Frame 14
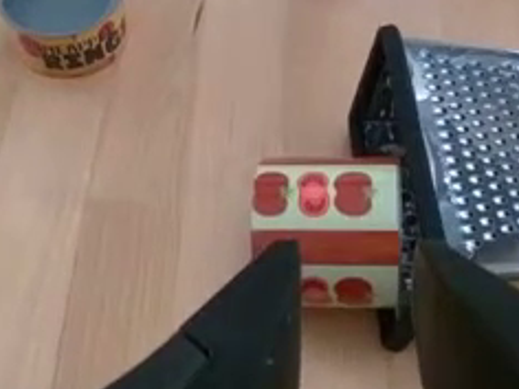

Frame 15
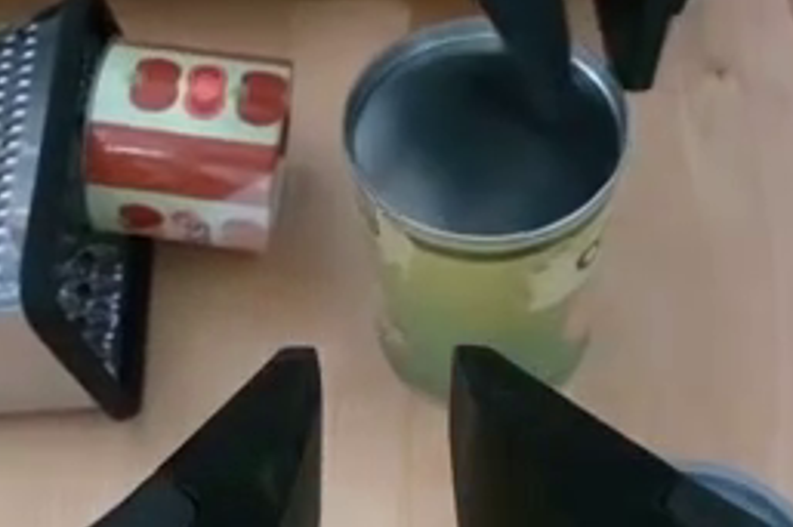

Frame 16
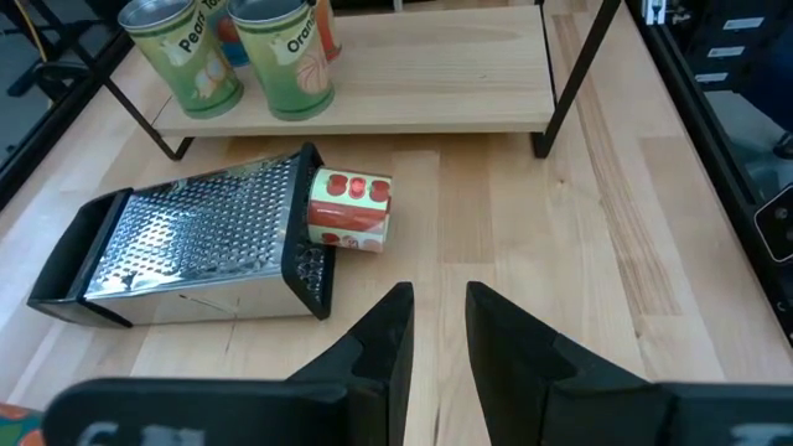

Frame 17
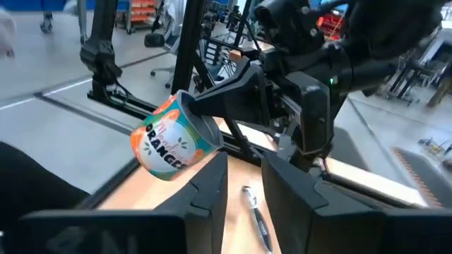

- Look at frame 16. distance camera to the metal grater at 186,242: 29.4 cm
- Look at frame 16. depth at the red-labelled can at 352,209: 29.7 cm
